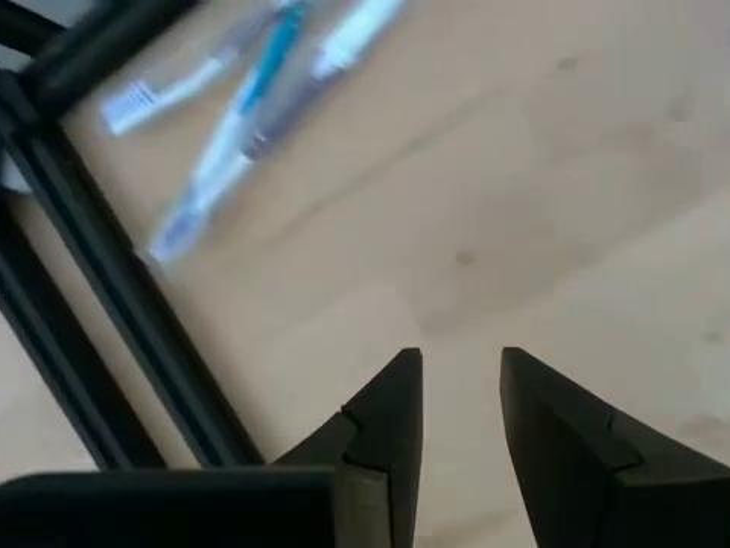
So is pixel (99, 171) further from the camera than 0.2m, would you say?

yes

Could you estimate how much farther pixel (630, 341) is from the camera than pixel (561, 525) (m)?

~0.148m

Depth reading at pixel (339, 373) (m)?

~0.258m

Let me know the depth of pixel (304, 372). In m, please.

~0.264m

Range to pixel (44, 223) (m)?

~0.283m

